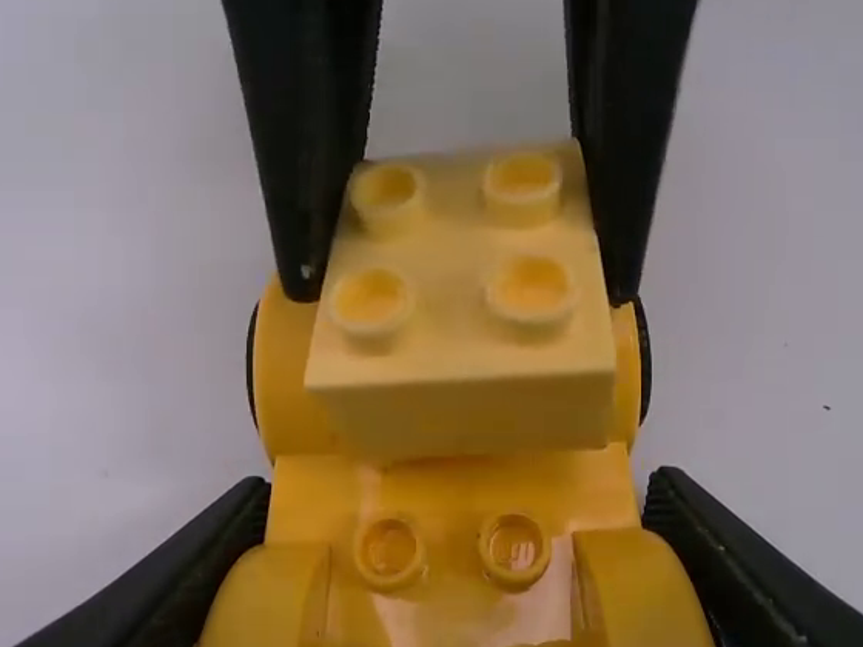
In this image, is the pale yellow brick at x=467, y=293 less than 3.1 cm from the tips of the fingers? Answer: no
